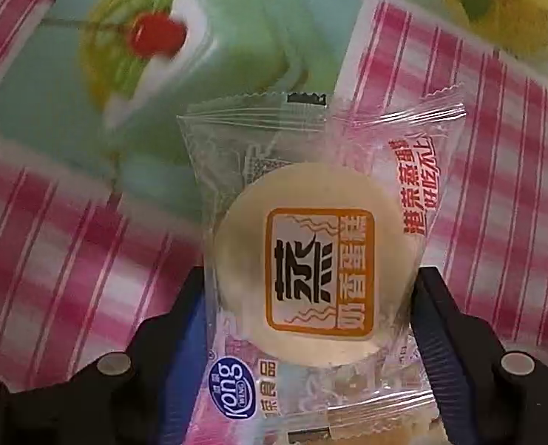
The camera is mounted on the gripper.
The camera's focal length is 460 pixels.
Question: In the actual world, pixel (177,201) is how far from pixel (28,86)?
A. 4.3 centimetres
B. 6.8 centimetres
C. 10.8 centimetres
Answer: B

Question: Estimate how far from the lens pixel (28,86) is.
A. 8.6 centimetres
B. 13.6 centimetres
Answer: B

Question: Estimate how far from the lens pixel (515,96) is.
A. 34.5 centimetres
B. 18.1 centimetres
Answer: B

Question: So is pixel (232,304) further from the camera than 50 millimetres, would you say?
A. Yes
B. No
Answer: A

